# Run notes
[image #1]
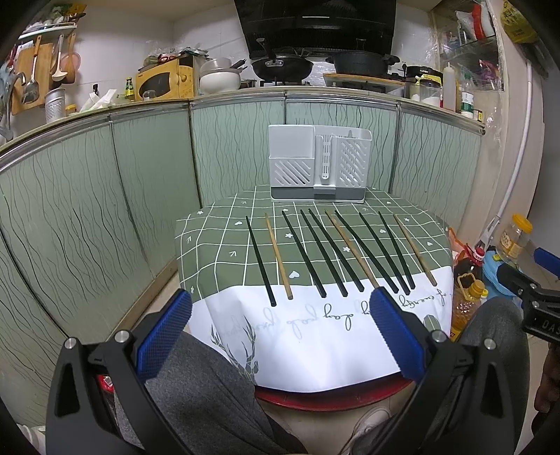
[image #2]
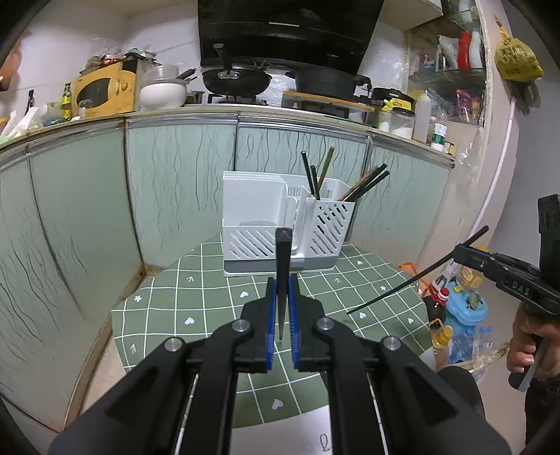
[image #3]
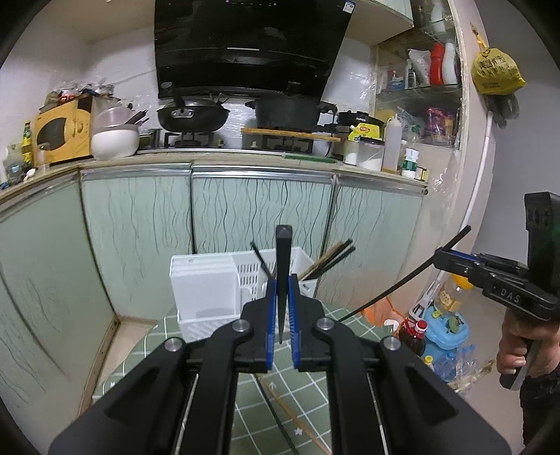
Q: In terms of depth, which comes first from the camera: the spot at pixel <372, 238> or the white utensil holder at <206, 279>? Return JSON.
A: {"answer": "white utensil holder at <206, 279>"}
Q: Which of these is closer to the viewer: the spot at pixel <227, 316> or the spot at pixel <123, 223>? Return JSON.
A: {"answer": "spot at pixel <227, 316>"}
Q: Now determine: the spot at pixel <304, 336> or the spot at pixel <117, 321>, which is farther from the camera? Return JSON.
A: {"answer": "spot at pixel <117, 321>"}
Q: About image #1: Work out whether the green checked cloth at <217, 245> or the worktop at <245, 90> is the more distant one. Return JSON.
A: {"answer": "worktop"}
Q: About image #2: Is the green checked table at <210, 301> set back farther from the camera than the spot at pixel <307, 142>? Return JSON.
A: {"answer": false}
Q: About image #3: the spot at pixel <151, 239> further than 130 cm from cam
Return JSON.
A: {"answer": false}
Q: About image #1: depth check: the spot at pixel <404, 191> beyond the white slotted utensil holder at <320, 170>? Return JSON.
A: {"answer": true}
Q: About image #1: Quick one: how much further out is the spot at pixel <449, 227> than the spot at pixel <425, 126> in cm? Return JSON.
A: {"answer_cm": 17.2}
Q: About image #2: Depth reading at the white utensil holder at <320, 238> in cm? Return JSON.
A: {"answer_cm": 41.1}
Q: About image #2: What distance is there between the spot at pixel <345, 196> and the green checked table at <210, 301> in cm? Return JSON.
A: {"answer_cm": 31.1}
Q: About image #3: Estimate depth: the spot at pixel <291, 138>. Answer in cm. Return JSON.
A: {"answer_cm": 86.8}
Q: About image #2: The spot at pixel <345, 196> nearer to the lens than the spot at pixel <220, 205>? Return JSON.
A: {"answer": true}
